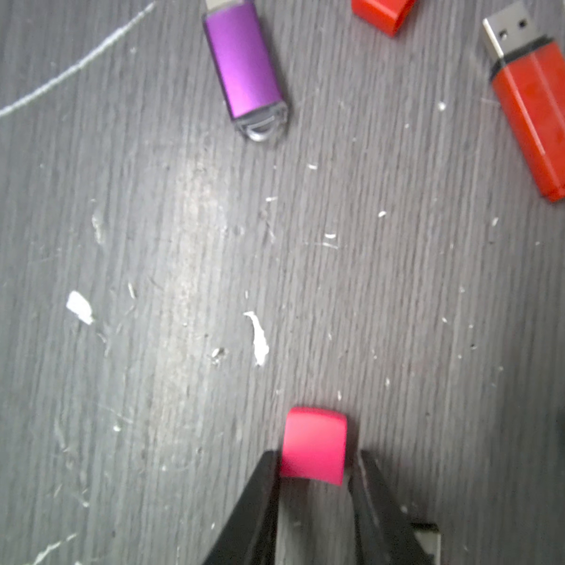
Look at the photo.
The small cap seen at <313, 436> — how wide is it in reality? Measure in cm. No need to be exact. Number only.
2
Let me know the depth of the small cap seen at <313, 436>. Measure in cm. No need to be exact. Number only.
9
